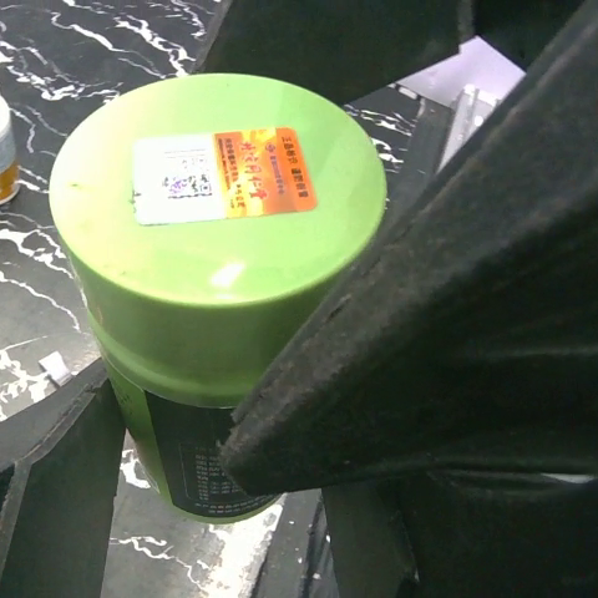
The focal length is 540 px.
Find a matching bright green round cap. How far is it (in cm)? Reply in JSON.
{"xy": [202, 289], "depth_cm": 6.6}
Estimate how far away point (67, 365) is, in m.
0.39
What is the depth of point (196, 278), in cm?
6.7
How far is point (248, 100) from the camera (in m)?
0.09
